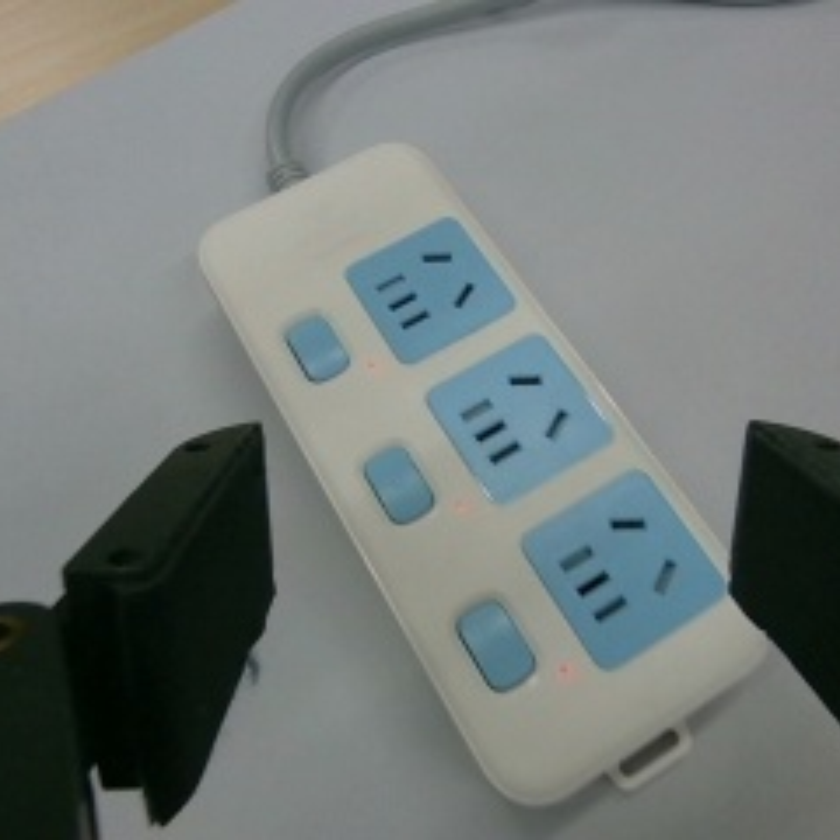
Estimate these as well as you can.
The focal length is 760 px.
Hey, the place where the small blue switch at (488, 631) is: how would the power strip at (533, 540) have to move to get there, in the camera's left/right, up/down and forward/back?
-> left by 1.1 cm, down by 1.9 cm, back by 0.7 cm
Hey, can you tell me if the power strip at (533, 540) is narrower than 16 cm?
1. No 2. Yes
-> 2
